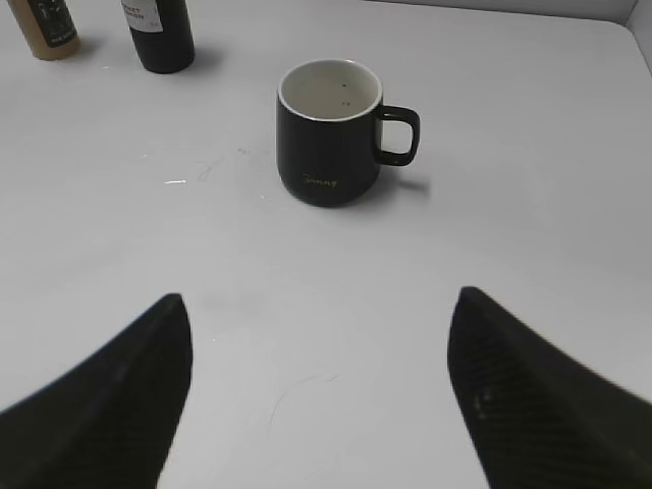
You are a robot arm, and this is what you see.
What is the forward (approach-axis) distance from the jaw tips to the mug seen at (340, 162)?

Approximately 0.260 metres.

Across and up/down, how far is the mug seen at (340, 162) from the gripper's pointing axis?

Right by 0.018 metres and down by 0.038 metres.

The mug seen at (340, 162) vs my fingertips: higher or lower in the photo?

Higher.

